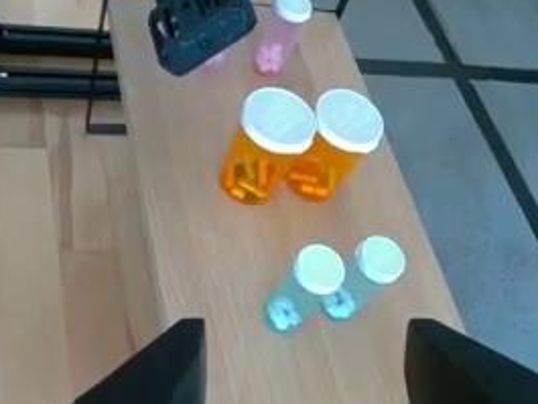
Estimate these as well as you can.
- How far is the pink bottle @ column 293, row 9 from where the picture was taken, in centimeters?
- Approx. 46.3 cm.
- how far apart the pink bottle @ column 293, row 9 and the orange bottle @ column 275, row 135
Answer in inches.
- Approx. 5.1 in.
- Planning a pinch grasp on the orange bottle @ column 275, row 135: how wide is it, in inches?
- Approx. 1.5 in.
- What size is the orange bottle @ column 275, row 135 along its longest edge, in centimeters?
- Approx. 7.6 cm.
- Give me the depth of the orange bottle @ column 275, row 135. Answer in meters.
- Approx. 0.386 m.
